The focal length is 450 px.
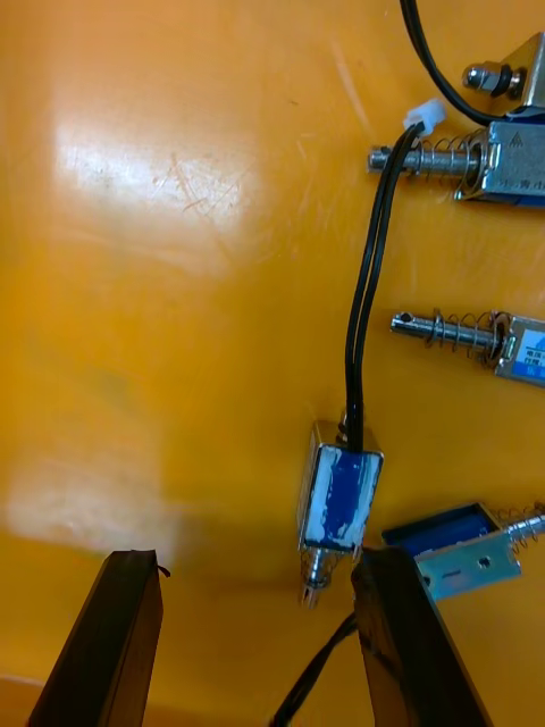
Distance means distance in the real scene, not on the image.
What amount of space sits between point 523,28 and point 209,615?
167mm

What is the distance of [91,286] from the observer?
0.108 metres

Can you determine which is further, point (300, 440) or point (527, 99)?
point (300, 440)

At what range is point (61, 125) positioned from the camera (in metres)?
0.101

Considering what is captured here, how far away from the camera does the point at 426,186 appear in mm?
102

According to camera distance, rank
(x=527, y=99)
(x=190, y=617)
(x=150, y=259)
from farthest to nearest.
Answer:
1. (x=190, y=617)
2. (x=150, y=259)
3. (x=527, y=99)

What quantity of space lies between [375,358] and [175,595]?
89 millimetres

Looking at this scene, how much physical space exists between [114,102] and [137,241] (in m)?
0.031

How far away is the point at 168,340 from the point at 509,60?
9.7 centimetres

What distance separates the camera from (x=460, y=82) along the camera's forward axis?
0.098 meters

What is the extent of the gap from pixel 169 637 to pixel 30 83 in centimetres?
15.1

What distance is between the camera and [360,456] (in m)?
0.103

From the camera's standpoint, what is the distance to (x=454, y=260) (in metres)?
0.106

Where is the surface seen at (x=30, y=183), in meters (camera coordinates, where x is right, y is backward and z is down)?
(-0.054, -0.104, -0.040)

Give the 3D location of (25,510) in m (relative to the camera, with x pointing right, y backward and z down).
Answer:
(-0.066, -0.123, 0.044)

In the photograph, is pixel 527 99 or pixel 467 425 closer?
pixel 527 99

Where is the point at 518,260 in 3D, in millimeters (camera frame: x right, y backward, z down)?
(61, -106, -22)

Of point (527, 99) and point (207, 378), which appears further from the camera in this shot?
point (207, 378)

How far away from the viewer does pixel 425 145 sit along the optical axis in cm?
9.7

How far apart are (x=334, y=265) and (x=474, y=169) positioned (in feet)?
0.115

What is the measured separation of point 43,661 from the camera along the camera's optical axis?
0.440 ft

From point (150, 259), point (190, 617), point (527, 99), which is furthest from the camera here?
point (190, 617)

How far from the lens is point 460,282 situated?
107 mm
